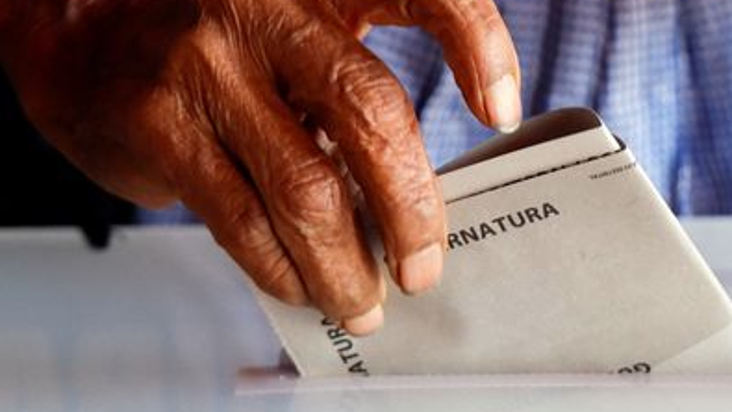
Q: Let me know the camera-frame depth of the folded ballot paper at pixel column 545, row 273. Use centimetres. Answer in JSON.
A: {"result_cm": 55.2}
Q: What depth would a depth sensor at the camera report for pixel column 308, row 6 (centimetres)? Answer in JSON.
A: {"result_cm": 55.0}
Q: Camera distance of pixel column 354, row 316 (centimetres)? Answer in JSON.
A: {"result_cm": 54.9}
